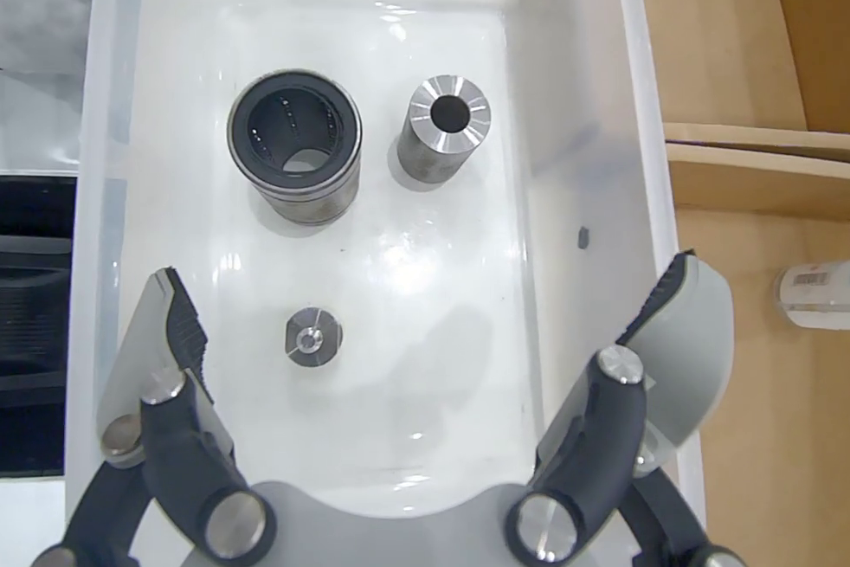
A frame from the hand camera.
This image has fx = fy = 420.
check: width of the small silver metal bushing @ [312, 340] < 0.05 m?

Yes.

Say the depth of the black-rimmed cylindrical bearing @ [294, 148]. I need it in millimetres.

~221 mm.

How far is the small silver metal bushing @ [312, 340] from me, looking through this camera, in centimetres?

~17.2 cm.

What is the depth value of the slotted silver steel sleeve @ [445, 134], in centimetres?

~18.8 cm.

